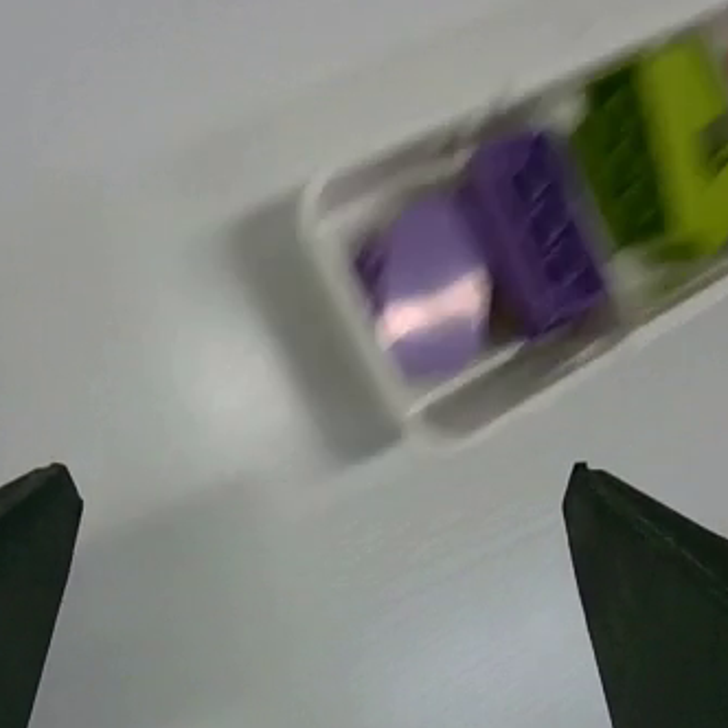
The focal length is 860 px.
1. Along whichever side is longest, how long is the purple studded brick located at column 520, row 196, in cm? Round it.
6
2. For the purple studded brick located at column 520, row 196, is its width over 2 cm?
Yes
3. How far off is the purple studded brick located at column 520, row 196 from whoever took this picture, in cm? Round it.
28
